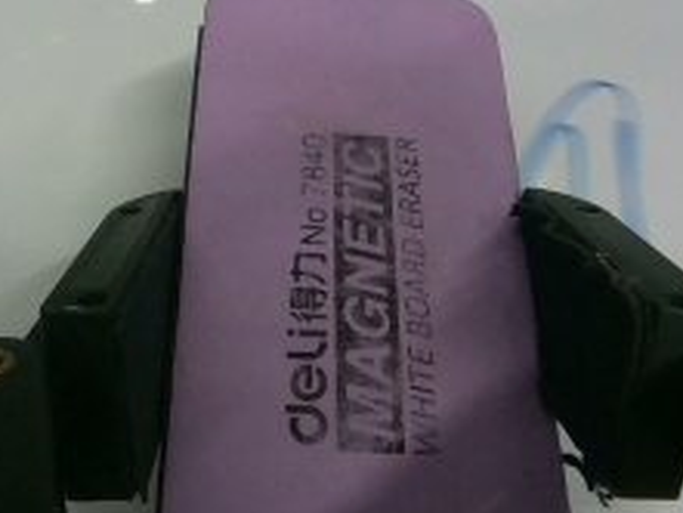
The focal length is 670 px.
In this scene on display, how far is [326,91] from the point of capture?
0.10 metres

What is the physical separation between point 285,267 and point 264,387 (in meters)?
0.01

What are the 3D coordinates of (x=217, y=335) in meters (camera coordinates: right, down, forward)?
(-0.015, 0.009, 0.080)

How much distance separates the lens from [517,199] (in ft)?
0.31

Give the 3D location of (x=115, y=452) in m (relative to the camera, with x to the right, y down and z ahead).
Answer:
(-0.024, 0.021, 0.071)

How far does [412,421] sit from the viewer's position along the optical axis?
3.18 inches

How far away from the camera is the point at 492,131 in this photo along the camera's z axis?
3.83 inches

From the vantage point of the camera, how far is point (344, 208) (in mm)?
88

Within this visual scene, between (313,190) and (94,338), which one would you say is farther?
(313,190)

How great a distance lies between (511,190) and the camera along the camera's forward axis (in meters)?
0.09

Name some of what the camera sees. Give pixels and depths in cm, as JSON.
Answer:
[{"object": "purple eraser", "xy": [360, 279], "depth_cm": 8.5}]

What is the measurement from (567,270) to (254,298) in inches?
1.47

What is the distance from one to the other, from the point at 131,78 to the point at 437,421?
97mm

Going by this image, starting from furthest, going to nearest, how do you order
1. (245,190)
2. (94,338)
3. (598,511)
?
1. (598,511)
2. (245,190)
3. (94,338)

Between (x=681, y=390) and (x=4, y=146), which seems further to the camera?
(x=4, y=146)

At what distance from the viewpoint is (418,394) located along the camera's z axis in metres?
0.08

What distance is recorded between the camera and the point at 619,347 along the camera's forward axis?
72mm
